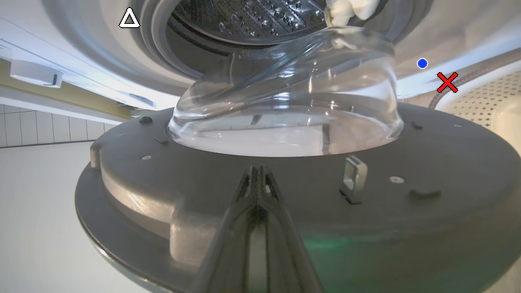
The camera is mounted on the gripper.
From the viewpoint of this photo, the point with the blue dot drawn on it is 12 inches away.
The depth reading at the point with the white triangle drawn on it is 8 inches.
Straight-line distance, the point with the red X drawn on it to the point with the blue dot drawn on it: 5 inches.
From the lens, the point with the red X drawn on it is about 15 inches away.
